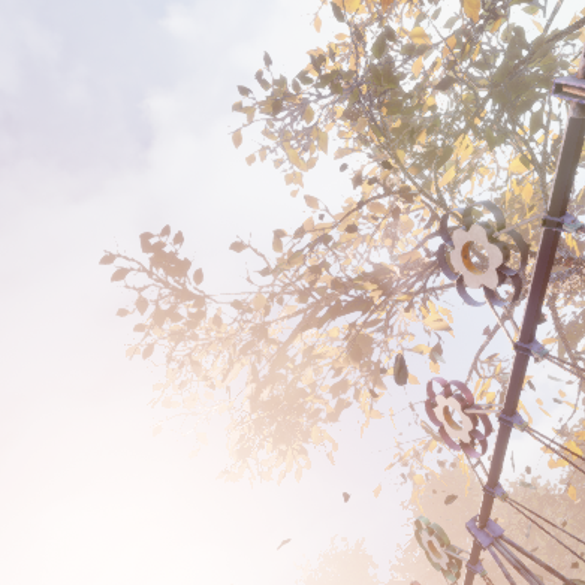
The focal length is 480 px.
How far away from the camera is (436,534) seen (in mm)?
8039

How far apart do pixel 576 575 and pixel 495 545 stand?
5384 centimetres

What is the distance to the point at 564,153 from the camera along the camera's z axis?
366 cm

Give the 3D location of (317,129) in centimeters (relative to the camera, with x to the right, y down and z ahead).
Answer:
(87, -504, 1525)

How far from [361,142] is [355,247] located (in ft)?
15.5

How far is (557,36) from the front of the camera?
17.5m

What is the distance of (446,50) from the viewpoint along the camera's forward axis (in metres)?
16.9

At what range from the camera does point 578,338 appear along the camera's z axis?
33772 mm

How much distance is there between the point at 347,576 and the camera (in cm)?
6735

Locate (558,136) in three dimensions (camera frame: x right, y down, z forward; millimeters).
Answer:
(12083, -6988, 20934)

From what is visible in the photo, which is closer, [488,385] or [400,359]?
[400,359]

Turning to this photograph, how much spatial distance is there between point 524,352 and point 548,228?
55.1 inches

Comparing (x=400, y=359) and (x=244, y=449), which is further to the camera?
(x=244, y=449)

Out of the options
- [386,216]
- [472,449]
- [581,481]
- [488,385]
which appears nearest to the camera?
[472,449]

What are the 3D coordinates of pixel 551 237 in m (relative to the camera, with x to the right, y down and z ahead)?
(2.27, -0.48, 4.01)

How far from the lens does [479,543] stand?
6.52 meters

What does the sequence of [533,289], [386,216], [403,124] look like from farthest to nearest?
[386,216], [403,124], [533,289]

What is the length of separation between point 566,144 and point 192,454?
24.3 meters

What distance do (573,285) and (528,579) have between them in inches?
505

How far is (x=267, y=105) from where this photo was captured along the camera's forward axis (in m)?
14.4

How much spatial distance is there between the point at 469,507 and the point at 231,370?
40479mm

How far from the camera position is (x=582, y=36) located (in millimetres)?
25531
